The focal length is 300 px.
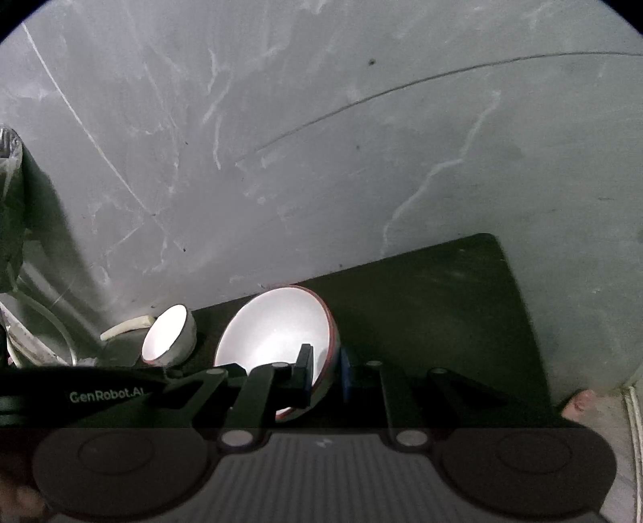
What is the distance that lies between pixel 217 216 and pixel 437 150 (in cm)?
21.8

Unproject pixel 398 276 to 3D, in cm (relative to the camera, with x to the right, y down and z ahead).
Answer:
(6.3, -0.6, 25.5)

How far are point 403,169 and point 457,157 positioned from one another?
4.8cm

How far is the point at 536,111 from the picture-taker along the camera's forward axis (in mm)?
169

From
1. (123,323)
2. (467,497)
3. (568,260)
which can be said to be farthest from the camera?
(123,323)

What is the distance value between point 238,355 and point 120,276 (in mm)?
314

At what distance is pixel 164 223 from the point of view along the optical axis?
0.299 metres

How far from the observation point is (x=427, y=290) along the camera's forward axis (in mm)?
229

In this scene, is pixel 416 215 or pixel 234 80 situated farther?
pixel 416 215

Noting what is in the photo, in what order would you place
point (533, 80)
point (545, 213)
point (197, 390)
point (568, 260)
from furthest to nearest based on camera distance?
point (568, 260)
point (545, 213)
point (533, 80)
point (197, 390)

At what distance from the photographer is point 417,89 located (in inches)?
7.16

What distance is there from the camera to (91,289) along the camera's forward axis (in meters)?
0.411

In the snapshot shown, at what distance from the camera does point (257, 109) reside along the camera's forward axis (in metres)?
0.207

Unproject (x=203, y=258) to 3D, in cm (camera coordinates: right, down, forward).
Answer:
(-14.3, -2.9, 33.2)

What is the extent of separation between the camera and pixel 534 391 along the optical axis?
0.436 ft

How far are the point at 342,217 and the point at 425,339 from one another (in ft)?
0.449

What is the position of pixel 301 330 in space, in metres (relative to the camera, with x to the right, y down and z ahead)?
(-0.015, 0.029, 0.184)

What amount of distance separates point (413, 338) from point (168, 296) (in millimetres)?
345

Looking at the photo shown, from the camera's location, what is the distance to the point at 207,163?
0.245 metres

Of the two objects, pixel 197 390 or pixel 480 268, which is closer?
pixel 197 390

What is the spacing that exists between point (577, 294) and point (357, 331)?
321 millimetres

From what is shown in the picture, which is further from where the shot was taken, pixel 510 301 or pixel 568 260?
pixel 568 260

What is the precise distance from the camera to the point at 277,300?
190 millimetres
